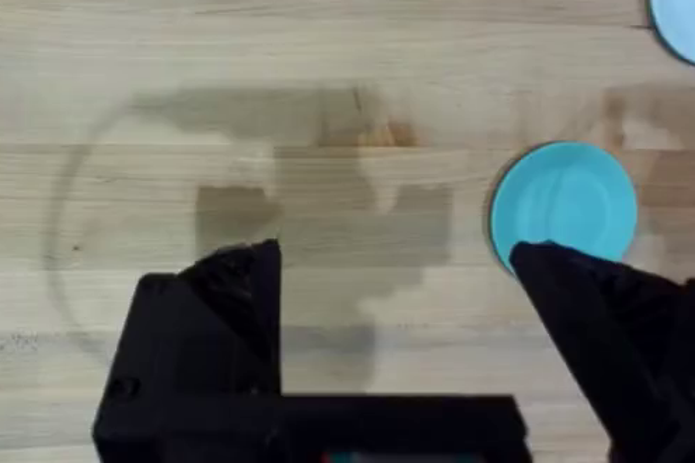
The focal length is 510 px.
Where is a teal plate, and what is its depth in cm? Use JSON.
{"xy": [563, 204], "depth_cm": 39.3}
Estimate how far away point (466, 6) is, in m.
0.373
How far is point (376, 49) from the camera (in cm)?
37.3
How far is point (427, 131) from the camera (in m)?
0.383
